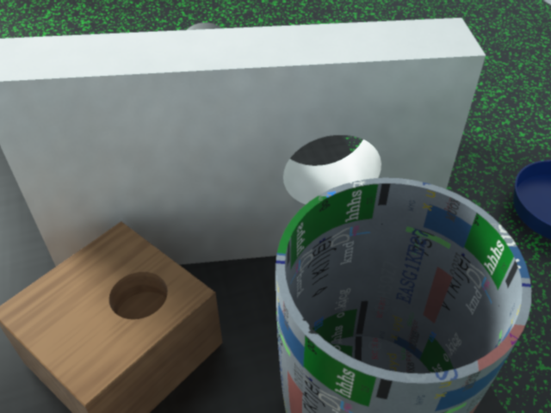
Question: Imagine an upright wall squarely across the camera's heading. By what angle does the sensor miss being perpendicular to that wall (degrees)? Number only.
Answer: 43

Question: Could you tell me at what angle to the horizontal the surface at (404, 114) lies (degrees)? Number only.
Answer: 90

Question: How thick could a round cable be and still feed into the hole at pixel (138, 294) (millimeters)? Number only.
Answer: 27

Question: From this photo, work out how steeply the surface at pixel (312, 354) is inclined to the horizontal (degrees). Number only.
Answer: 90

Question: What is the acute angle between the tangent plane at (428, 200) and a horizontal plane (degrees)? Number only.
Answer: 90

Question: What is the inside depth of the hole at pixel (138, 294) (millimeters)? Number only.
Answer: 17

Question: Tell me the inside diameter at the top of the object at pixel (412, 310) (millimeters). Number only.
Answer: 81

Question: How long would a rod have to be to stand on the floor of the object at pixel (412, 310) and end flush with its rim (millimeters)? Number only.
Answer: 108

